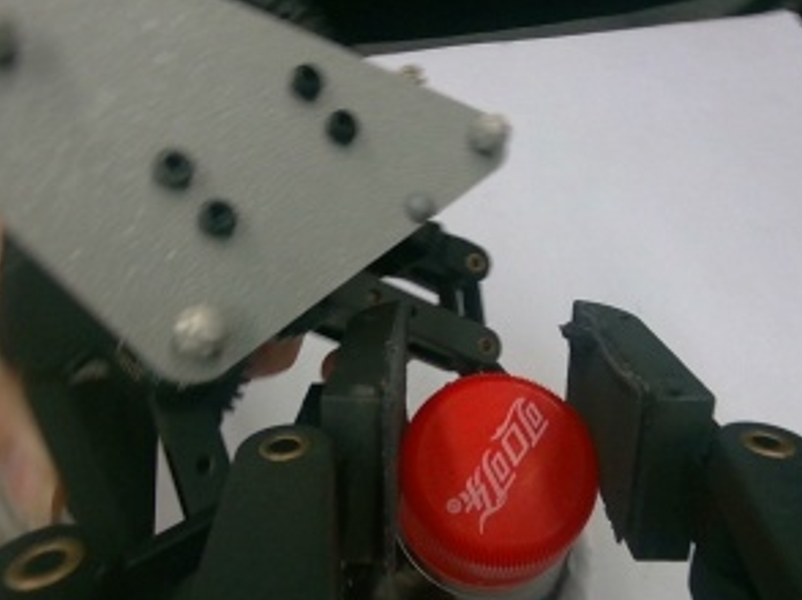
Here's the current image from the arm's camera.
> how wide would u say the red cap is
Best guess: 3.0 cm.
